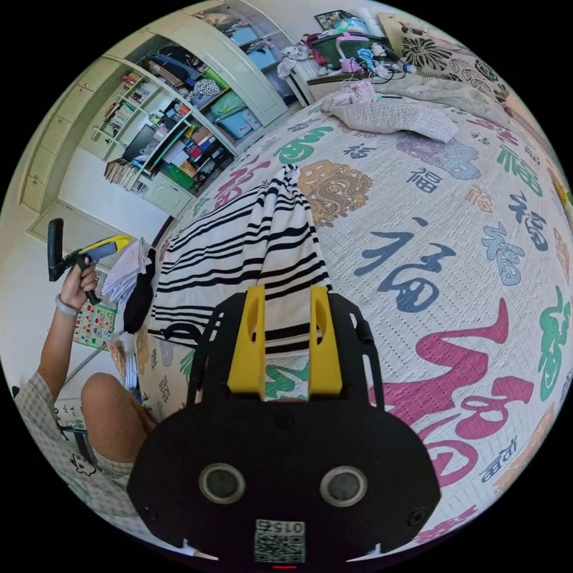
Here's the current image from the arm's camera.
Of the spot at (204,299) and the spot at (247,307), the camera is farther from the spot at (204,299).
From where the picture was taken, the spot at (402,314) is about 13.5 cm away.
Measured point to point, the spot at (247,307) and the spot at (402,314) are 13.8 cm apart.
The spot at (410,278) sits 14.0 cm from the camera.
The z-distance from the camera to the spot at (370,255) is 16.8 cm.
The z-distance from the camera to the spot at (383,250) is 16.2 cm.
